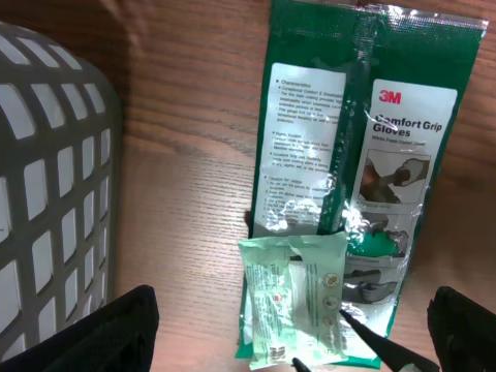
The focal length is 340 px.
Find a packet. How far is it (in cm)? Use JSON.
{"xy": [293, 264], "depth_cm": 25.6}
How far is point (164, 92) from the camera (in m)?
0.237
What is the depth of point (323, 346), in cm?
28.2
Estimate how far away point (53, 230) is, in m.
0.152
